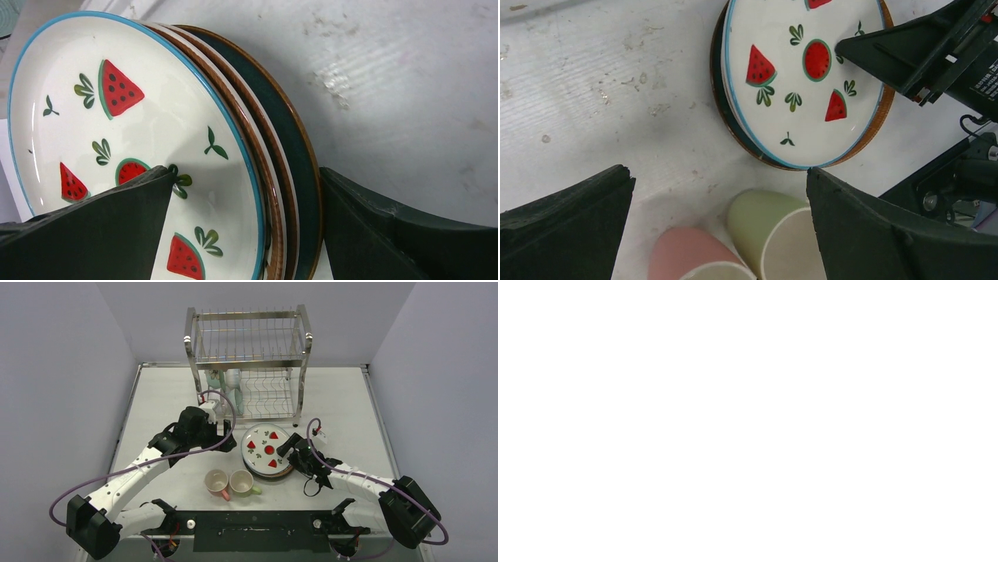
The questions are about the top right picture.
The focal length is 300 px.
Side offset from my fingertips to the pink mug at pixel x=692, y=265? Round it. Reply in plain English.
Close to 0.02 meters to the left.
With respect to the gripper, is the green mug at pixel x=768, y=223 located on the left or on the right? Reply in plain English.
From what I can see, right.
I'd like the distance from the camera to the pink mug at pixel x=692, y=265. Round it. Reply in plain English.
About 0.21 meters.
